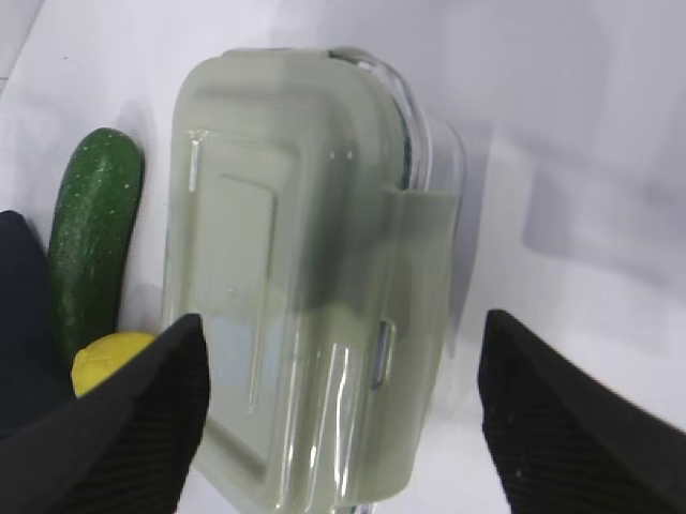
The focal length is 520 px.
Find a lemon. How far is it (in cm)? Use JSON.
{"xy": [108, 354], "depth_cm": 27.8}
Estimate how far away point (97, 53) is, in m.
0.354
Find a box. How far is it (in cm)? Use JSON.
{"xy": [312, 278], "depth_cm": 13.0}
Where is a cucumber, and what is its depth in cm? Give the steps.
Position in the image: (94, 229)
Endpoints: (68, 357), (112, 128)
Apparent size = sqrt((112 - 68)**2 + (357 - 128)**2) = 233 px
Actual size ~ 14.9 cm
Distance from the camera = focal length * actual size / apparent size = 520 * 14.9 / 233 = 33.3 cm
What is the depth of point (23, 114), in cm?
47.3
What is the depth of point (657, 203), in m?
0.130
